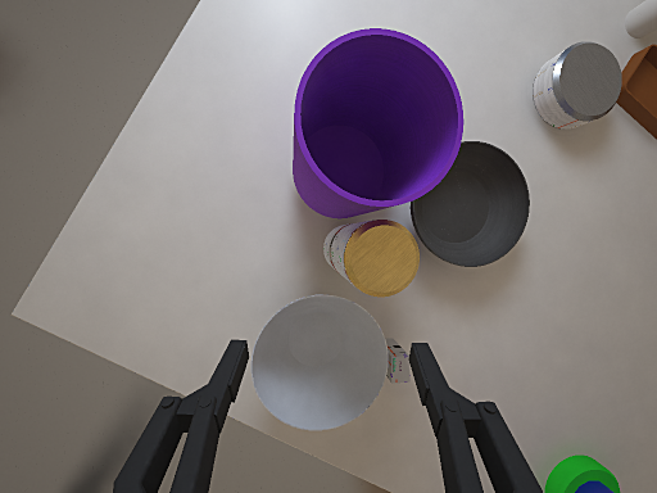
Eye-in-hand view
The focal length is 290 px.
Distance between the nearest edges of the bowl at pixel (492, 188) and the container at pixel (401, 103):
23 millimeters
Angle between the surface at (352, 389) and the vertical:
27°
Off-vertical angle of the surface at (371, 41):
1°
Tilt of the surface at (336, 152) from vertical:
90°
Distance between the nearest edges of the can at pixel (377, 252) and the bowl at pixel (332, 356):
17 millimeters
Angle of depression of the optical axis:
82°
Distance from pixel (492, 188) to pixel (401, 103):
176 millimeters
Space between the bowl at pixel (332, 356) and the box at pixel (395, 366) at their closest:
11 millimeters
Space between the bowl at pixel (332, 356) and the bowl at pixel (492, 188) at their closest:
95 millimeters
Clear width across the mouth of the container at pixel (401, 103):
96 millimeters
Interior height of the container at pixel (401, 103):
145 millimeters
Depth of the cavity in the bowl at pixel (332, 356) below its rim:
59 millimeters
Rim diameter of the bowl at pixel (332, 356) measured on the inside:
122 millimeters
